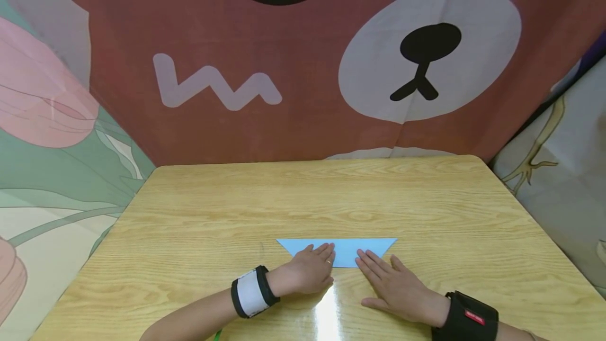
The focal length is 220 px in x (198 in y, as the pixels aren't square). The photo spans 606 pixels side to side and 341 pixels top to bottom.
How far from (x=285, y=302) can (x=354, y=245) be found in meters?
0.186

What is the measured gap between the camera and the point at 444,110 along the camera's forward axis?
1.733 ft

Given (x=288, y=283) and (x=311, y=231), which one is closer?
(x=288, y=283)

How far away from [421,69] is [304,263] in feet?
1.547

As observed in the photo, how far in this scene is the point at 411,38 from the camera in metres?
0.412

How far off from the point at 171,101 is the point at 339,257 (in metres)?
0.555

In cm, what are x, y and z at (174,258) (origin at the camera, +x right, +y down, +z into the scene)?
(-27.9, 21.4, 49.4)

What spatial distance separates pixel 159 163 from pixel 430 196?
2.660 feet

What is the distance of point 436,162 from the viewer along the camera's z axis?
2.145 feet

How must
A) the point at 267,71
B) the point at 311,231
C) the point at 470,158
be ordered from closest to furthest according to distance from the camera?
1. the point at 267,71
2. the point at 311,231
3. the point at 470,158

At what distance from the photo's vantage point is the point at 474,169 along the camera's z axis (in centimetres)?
62.1

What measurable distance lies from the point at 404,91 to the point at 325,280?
1.491ft

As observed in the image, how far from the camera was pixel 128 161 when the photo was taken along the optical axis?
2.059 ft

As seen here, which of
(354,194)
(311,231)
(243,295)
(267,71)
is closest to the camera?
(243,295)

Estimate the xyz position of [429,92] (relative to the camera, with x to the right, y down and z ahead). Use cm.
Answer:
(28.4, -19.2, 49.2)

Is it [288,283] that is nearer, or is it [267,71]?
[288,283]

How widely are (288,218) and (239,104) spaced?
0.324 metres

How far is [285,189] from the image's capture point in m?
0.619

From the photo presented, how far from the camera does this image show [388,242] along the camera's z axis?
0.482 m

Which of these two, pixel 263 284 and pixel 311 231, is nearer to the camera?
pixel 263 284

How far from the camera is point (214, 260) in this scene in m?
0.480

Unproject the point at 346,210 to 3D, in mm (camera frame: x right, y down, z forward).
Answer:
(113, 109, 555)

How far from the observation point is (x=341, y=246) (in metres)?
0.484
